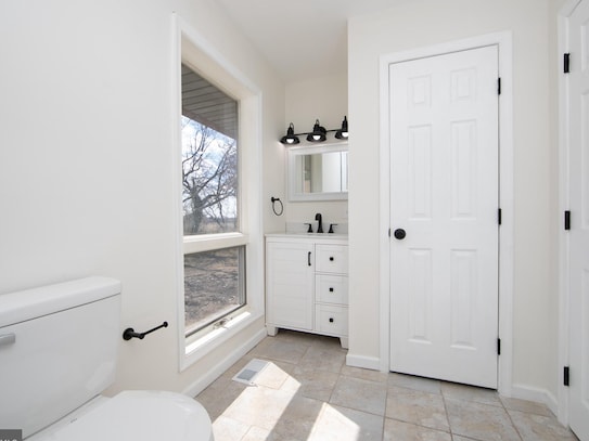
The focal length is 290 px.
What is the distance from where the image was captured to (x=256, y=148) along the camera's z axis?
2473 mm

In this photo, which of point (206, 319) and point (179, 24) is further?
point (206, 319)

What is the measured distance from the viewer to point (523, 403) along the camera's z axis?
1.64m

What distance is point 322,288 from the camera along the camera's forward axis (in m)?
2.38

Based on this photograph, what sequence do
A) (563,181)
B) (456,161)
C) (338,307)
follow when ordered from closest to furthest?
1. (563,181)
2. (456,161)
3. (338,307)

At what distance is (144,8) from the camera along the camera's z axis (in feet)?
4.55

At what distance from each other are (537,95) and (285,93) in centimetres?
214

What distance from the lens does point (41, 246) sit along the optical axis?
989 mm

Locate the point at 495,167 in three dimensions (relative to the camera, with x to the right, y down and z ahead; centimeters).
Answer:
(120, -32, 173)

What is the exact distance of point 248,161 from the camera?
2503mm

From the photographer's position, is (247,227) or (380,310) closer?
(380,310)

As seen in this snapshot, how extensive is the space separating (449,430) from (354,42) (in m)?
2.40

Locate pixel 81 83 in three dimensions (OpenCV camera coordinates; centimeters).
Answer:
(-82, -53, 111)

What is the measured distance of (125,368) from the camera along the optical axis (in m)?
1.29

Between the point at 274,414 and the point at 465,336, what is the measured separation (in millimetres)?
1246

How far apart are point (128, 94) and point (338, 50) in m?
1.84

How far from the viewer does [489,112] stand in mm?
1735

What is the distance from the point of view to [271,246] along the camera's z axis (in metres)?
2.55

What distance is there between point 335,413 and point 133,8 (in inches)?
88.5

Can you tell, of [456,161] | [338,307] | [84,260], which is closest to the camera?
[84,260]

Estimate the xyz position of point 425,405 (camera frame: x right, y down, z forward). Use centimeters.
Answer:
(74, 105, 162)

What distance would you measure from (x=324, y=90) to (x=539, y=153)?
1905 millimetres

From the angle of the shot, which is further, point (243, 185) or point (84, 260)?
point (243, 185)
